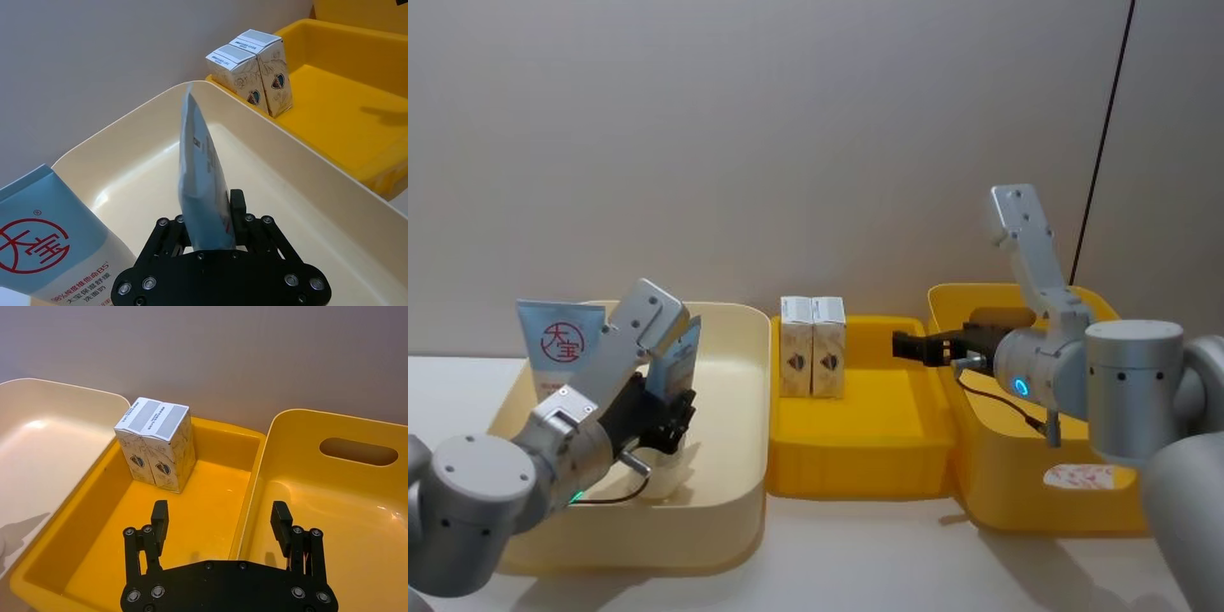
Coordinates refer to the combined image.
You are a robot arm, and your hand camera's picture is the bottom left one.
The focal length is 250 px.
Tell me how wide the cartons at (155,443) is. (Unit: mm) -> 100mm
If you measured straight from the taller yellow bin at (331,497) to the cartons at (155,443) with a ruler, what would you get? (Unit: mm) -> 233mm
